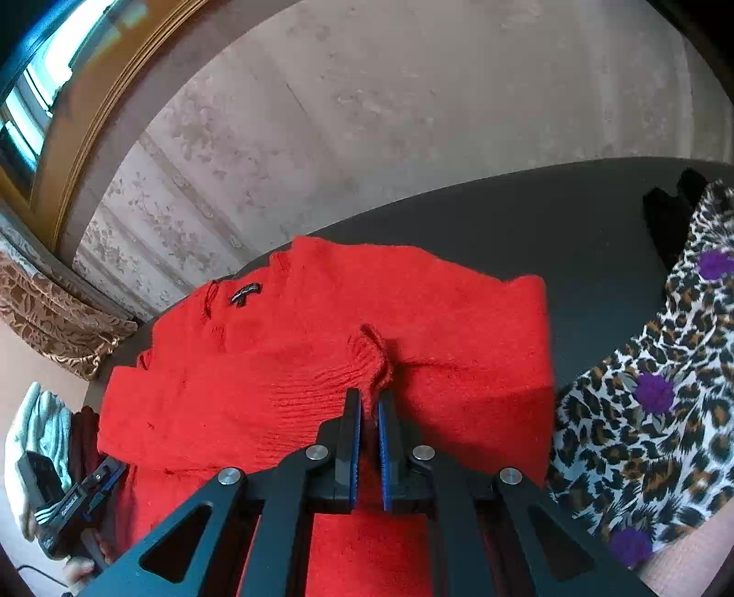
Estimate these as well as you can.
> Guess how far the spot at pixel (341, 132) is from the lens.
23 cm
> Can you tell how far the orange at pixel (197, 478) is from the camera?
This image doesn't seem to have an orange in it.
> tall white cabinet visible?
no
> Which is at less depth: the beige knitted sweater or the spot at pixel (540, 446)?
No beige knitted sweater in view, so I can't say.
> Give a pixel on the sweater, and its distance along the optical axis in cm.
(284, 358), 20 cm
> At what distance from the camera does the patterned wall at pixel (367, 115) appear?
22 cm
